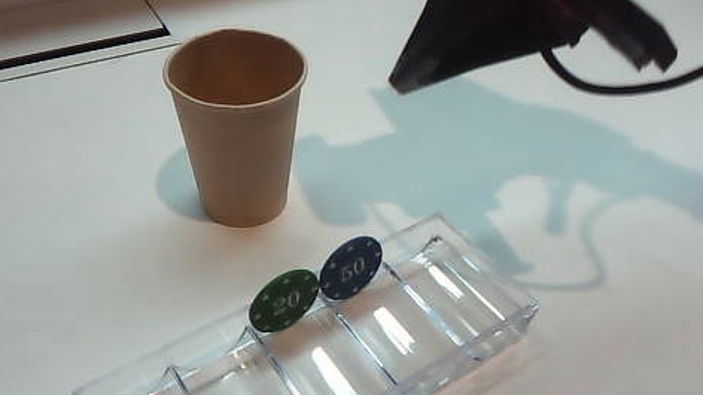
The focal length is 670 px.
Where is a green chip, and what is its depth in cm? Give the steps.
Position in the image: (289, 294)
Edges: (258, 330), (308, 271)
Size in the image = sqrt((308 - 258)^2 + (330 - 271)^2) = 77 px
True size ≈ 3.7 cm
Distance = focal length * true size / size in the image = 670 * 3.7 / 77 = 32.2 cm
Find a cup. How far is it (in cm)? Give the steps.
Position in the image: (233, 81)
Edges: (222, 31), (278, 213)
Size in the image = sqrt((278 - 222)^2 + (213 - 31)^2) = 190 px
True size ≈ 10.7 cm
Distance = focal length * true size / size in the image = 670 * 10.7 / 190 = 37.7 cm
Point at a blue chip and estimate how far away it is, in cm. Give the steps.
Position in the image: (349, 270)
Edges: (324, 293), (376, 241)
Size in the image = sqrt((376 - 324)^2 + (293 - 241)^2) = 74 px
True size ≈ 3.6 cm
Distance = focal length * true size / size in the image = 670 * 3.6 / 74 = 32.6 cm
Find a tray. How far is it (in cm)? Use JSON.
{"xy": [335, 379], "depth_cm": 31.2}
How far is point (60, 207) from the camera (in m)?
0.39
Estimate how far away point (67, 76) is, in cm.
49.4
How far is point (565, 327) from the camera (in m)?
0.34
